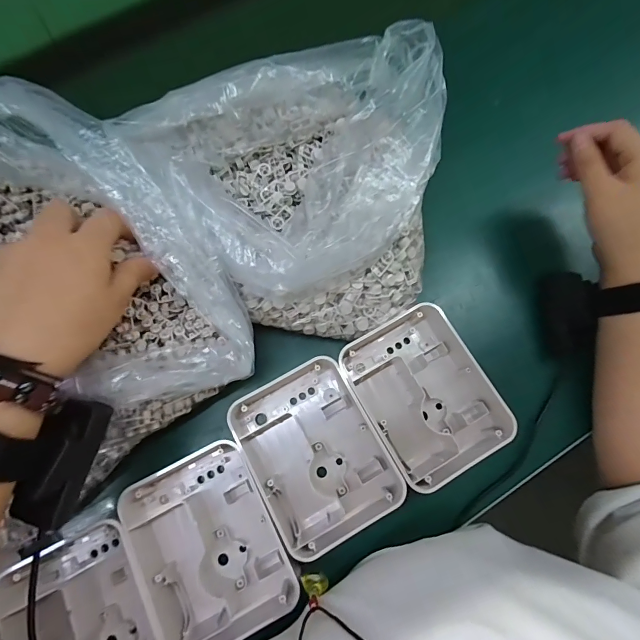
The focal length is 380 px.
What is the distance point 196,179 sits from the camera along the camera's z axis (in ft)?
0.870

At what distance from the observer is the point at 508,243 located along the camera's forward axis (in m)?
0.393

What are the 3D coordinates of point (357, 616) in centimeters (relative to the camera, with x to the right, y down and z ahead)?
(2.0, 16.0, 20.5)

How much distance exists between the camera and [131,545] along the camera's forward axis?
27.2cm

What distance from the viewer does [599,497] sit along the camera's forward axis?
0.306m

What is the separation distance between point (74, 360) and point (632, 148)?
16.00 inches

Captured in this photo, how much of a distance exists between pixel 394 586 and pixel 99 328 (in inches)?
9.08

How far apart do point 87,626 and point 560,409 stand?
0.410 m

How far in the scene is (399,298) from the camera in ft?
1.070

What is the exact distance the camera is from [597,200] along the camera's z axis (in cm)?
30.3

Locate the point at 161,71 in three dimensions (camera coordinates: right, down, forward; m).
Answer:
(-0.242, -0.380, 0.581)

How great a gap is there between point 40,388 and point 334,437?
0.216 meters

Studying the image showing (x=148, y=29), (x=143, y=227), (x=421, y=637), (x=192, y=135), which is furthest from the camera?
(x=148, y=29)

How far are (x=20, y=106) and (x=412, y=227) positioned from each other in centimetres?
28.3

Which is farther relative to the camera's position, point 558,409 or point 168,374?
point 558,409

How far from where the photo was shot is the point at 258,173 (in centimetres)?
35.1

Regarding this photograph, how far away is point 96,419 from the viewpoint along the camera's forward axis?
9.24 inches

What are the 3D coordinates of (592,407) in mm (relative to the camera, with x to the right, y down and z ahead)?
(236, 76, 328)

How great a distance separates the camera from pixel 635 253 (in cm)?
29.6

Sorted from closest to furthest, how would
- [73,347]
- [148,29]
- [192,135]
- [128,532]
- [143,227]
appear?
[73,347] → [143,227] → [128,532] → [192,135] → [148,29]

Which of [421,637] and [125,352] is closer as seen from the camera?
[421,637]

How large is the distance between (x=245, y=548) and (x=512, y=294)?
0.321 m

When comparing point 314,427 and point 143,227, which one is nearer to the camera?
point 143,227
